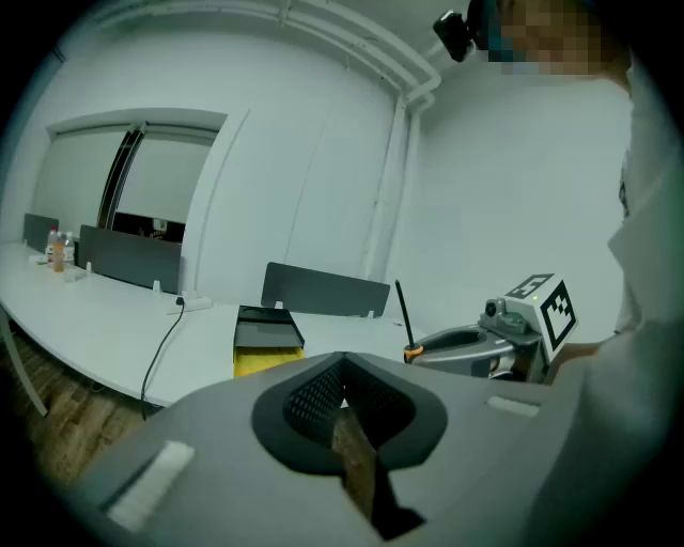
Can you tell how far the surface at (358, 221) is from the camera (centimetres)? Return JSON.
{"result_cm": 107.0}
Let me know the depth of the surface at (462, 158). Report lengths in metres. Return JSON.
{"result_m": 0.885}
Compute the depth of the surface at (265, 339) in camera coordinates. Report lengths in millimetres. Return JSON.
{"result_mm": 436}
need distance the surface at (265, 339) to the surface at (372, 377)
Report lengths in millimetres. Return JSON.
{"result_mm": 459}
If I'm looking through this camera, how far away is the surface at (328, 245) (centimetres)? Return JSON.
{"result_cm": 100.1}
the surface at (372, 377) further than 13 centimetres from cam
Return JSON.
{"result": false}
